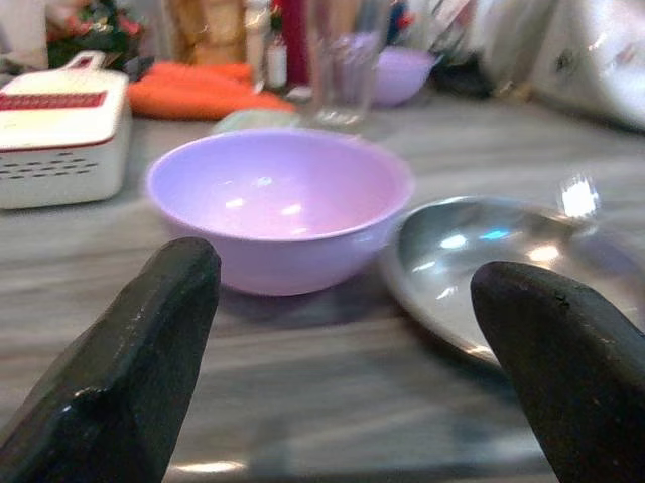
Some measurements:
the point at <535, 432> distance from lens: 3.1 inches
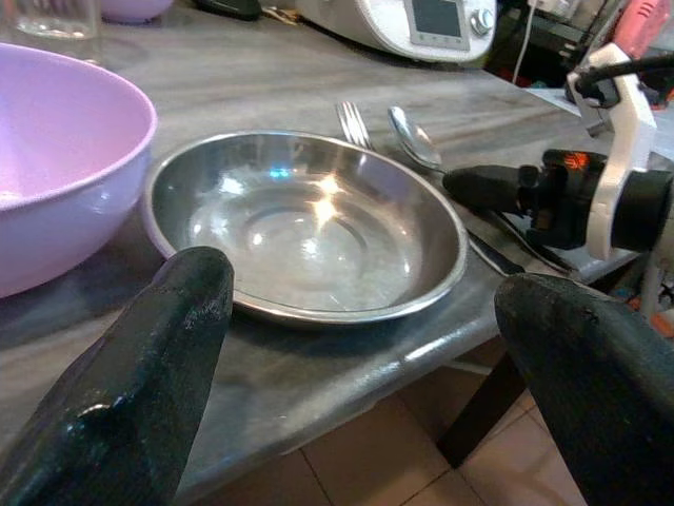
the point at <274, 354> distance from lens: 6.7 inches
